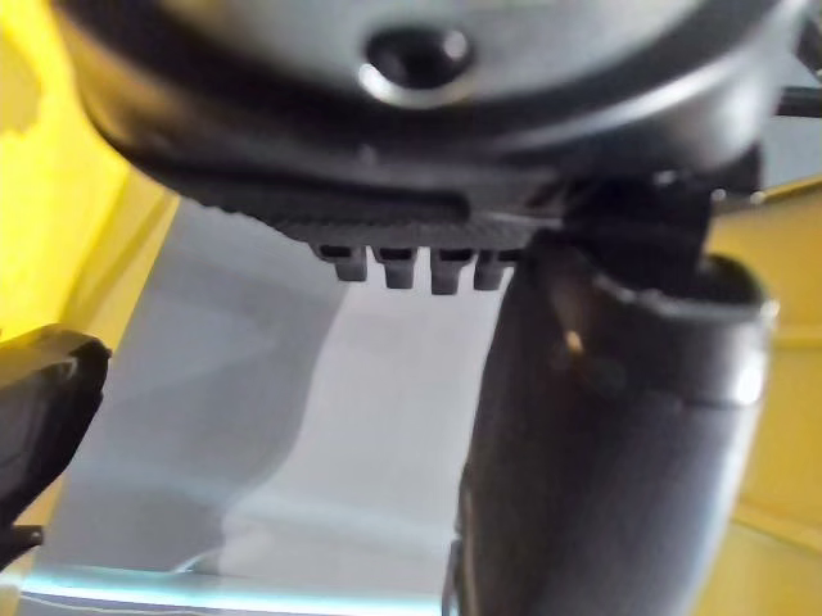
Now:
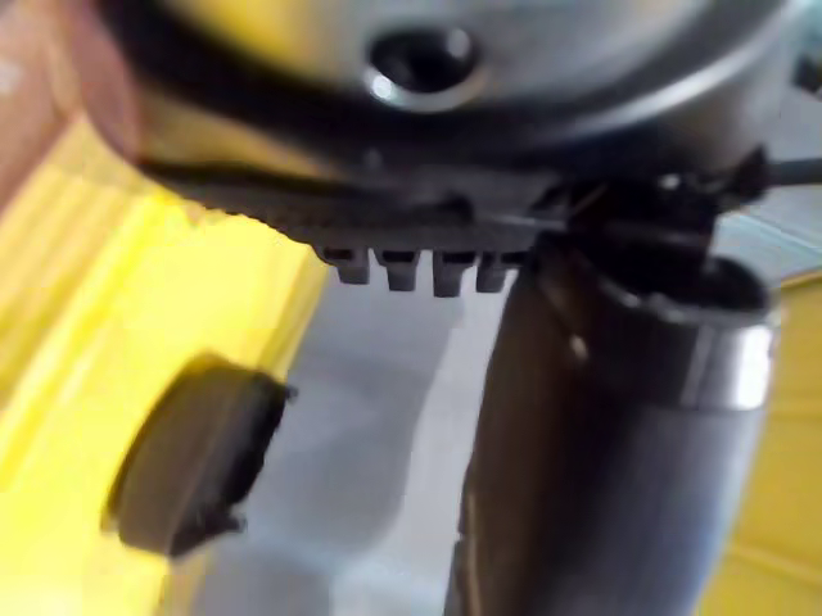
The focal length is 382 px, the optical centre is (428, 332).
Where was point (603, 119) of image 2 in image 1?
moved
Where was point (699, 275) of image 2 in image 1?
on the gripper
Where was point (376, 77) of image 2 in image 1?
moved
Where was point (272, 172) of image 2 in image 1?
on the gripper
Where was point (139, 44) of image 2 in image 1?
on the gripper
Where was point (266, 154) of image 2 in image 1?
moved
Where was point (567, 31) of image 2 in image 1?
moved
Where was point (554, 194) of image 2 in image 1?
on the gripper
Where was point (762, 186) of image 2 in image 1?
on the gripper
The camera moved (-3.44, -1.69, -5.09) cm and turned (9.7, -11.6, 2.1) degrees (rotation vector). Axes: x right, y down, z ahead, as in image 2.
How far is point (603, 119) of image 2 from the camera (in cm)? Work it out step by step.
Same point in image 1: it moved, so can't triangulate
Estimated depth ≈ 4.3 cm
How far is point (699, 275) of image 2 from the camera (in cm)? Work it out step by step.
Same point in image 1: it moves with the camera, so can't triangulate
Estimated depth ≈ 4.7 cm
